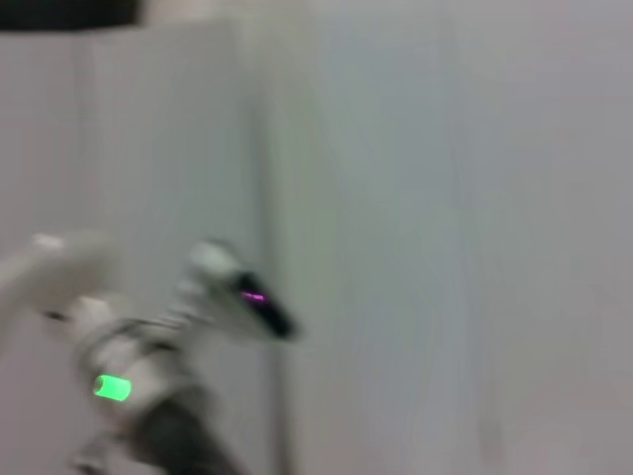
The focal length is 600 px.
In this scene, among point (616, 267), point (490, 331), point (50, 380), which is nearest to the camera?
point (616, 267)

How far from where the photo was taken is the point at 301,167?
104.4 cm

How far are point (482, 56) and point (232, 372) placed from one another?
3.410 feet

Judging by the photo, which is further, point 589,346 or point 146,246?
point 146,246

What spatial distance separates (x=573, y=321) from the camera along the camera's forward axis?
0.492m

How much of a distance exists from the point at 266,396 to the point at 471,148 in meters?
0.980

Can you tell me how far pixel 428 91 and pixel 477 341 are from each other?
27.8 centimetres

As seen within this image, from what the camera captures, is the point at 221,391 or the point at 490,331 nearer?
the point at 490,331

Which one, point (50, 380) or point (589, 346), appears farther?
point (50, 380)

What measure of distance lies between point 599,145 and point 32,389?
1.213 metres

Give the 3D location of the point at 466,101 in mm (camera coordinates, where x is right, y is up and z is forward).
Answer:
(144, 140, 606)

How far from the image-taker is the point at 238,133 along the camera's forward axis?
1.430 metres

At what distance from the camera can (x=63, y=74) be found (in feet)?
4.590

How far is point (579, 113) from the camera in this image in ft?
1.545

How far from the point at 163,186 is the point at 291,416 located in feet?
1.985

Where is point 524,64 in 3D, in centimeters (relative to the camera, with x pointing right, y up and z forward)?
(17.4, 15.2, 52.2)

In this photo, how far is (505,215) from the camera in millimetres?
558

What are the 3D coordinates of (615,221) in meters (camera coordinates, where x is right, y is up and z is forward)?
(0.217, 0.014, 0.448)

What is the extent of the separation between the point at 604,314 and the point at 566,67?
19.6 cm

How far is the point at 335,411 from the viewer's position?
0.975 metres

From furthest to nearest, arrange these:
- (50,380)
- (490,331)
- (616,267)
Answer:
(50,380) > (490,331) > (616,267)

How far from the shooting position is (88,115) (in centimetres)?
139.3

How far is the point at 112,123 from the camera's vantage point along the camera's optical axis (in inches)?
55.29
